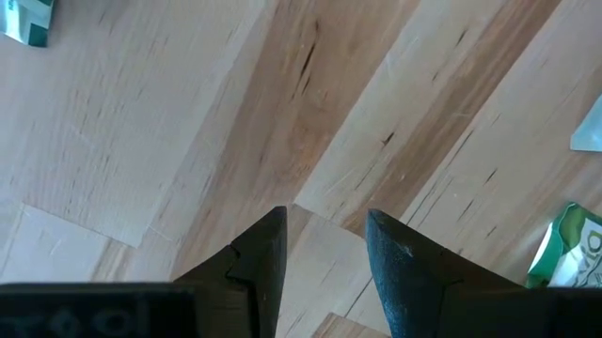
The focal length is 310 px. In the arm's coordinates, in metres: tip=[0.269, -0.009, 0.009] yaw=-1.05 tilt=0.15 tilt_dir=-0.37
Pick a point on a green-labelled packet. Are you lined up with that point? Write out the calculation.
Green-labelled packet: at (565, 267)
Going straight down, the gripper lands at: (324, 209)
Offset right in the image ≈ 0.108 m
Offset up in the image ≈ -0.029 m
Image right, in the arm's axes = (cos(yaw), sin(yaw)) = (cos(-1.05), sin(-1.05)) = (0.498, -0.867)
Image up, in the arm's axes = (-sin(yaw), cos(yaw)) = (0.867, 0.498)
Move = offset right · image right + offset up · image up = 0.108 · (0.498, -0.867) + (-0.029) · (0.867, 0.498) = (0.029, -0.108) m
New position = tip + move = (0.269, -0.009) + (0.029, -0.108) = (0.298, -0.117) m
Length of the move = √(0.029² + (-0.108)²) = 0.112 m
Lined up (within 0.02 m)? 0.112 ≥ 0.02, so no
